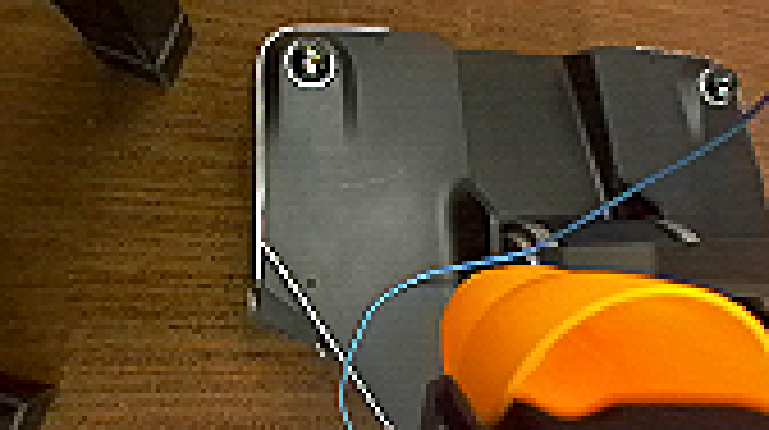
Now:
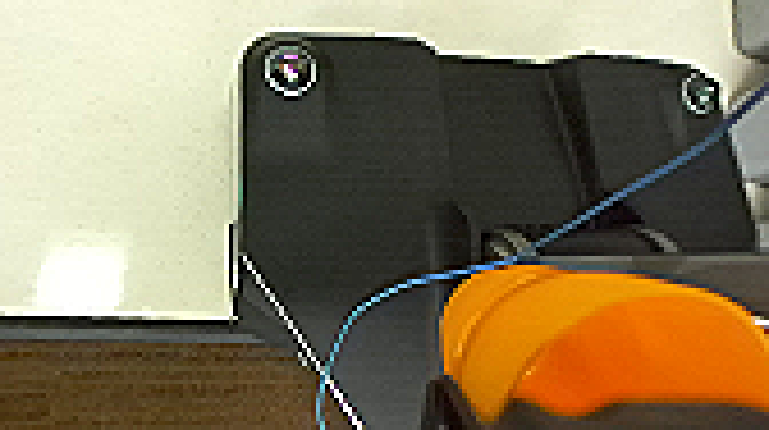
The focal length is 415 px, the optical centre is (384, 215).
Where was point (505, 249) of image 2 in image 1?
[525, 240]
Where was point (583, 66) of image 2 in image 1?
[601, 58]
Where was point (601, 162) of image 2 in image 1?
[619, 154]
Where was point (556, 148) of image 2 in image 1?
[573, 141]
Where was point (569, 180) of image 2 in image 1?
[586, 173]
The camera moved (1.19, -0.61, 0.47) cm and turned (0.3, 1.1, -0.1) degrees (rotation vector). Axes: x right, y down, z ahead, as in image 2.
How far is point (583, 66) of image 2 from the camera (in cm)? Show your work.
Match in image 1: (601, 58)
Lens distortion: small
Corrected for the turn = (601, 58) rotated by (-0.3, -1.1, 0.1) degrees = (591, 62)
Parallax in x = 591 - 583 = 8 px, too small to triangulate
Depth by eye: about 54.2 cm
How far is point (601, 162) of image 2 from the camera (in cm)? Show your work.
Match in image 1: (619, 154)
Lens distortion: small
Corrected for the turn = (619, 154) rotated by (-0.3, -1.1, 0.1) degrees = (609, 157)
Parallax in x = 609 - 601 = 8 px, too small to triangulate
Depth by eye: about 51.9 cm
